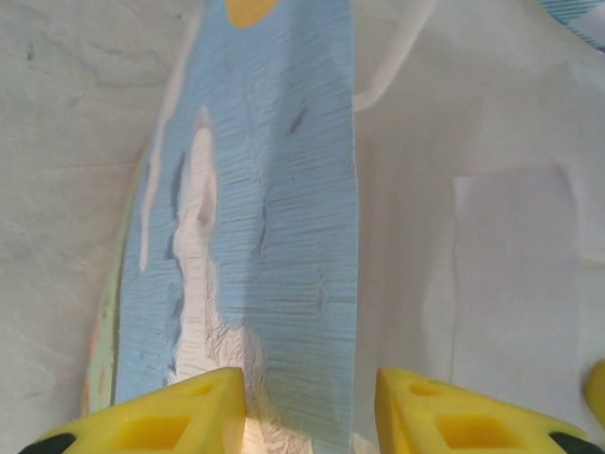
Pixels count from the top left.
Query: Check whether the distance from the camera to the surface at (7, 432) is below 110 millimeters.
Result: Nope.
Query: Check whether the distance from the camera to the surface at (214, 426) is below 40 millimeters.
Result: Nope.
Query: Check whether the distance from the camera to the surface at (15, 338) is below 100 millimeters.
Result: Nope.
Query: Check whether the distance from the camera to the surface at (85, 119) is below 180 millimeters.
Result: Nope.
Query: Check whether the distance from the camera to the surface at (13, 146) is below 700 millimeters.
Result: Yep.
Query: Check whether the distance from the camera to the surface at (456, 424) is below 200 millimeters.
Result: Yep.
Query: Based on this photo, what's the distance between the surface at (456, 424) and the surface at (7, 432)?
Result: 310 millimeters.
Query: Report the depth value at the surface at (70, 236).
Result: 297 millimeters.
